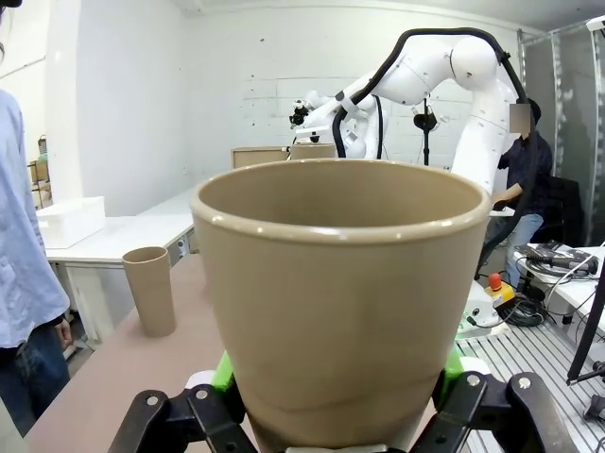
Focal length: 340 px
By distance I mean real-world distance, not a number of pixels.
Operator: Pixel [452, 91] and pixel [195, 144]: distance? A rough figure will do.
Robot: 2.8 metres.
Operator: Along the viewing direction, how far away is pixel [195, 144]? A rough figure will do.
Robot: 3.5 metres.
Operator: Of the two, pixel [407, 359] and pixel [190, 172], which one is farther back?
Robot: Pixel [190, 172].
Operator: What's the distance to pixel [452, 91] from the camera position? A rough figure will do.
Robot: 3.1 metres.
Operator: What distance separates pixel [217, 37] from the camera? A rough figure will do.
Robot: 3.1 metres.
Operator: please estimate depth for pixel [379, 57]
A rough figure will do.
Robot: 3.3 metres.
